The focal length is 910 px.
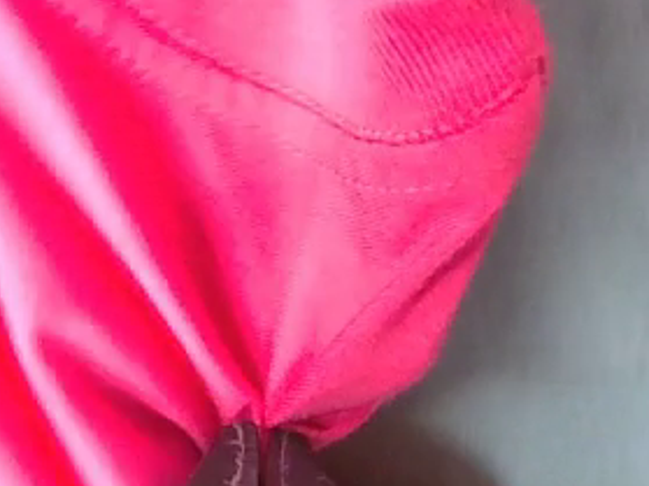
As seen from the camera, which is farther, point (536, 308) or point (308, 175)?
point (536, 308)

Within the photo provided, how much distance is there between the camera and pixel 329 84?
14.0 cm

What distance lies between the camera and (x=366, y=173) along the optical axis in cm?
14.1

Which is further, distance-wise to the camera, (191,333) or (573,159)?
(573,159)

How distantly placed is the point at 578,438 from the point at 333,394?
0.207 ft

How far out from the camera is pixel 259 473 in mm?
120

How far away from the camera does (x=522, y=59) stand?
0.140 metres

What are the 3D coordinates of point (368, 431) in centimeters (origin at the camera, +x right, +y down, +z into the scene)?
(0.9, 3.9, 18.6)

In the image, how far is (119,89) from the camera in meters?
0.145

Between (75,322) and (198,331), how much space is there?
0.021 meters

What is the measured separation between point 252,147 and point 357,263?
25mm

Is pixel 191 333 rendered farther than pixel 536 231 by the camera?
No

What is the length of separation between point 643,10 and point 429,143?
0.046 metres

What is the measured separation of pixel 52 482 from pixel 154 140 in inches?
2.52

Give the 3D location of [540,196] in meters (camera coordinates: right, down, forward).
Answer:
(0.039, -0.008, 0.167)

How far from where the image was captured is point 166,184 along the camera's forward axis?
146 mm

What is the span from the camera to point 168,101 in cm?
14.6

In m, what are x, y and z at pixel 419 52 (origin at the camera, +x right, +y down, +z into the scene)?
(0.014, -0.028, 0.138)

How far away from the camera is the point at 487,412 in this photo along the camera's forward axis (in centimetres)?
18.1

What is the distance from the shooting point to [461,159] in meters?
0.141

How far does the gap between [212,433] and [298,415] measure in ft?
0.057
